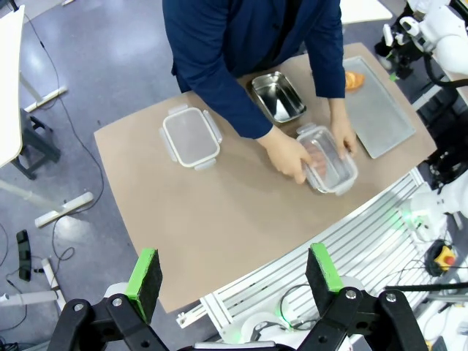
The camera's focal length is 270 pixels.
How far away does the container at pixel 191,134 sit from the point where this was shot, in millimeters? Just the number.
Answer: 794
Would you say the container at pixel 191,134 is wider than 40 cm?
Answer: No.
